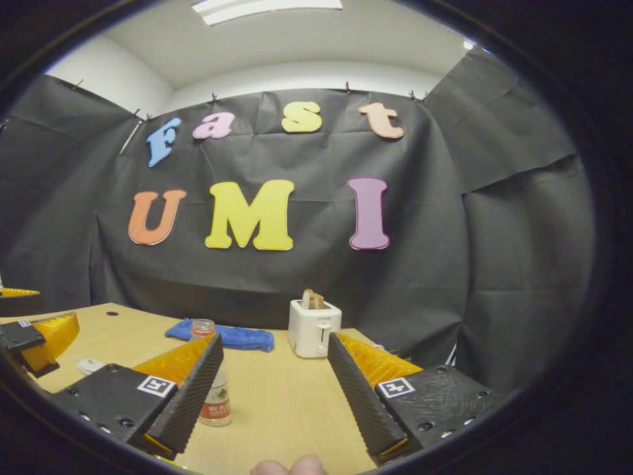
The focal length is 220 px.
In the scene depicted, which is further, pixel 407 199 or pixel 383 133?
pixel 383 133

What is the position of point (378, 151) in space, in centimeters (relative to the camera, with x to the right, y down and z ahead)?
(27.9, -41.5, 82.3)

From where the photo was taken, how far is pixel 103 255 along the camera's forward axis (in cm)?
67.1

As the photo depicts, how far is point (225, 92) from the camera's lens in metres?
1.071

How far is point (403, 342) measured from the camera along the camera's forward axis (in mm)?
649

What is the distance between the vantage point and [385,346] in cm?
65.8

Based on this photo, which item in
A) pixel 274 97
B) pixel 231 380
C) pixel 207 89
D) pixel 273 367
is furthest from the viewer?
pixel 207 89

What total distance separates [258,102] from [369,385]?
134.1 centimetres

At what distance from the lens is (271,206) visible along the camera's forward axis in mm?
756

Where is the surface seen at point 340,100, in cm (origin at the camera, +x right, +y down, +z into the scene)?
(17.7, -86.5, 95.9)

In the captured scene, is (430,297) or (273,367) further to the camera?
(430,297)

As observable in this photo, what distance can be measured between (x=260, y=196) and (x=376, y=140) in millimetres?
592

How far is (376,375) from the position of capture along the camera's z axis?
84mm

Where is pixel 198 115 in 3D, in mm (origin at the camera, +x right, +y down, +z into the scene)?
(-668, -865, 941)

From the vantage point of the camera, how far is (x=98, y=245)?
658 millimetres

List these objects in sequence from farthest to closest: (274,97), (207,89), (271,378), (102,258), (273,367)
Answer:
(207,89), (274,97), (102,258), (273,367), (271,378)

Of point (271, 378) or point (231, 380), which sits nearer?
point (231, 380)

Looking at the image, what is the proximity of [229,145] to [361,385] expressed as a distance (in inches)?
41.07

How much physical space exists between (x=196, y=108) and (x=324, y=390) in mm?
1646

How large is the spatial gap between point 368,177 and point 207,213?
650 mm

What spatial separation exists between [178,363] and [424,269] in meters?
0.772

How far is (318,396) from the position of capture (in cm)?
30.5

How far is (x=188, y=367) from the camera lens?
0.255 feet
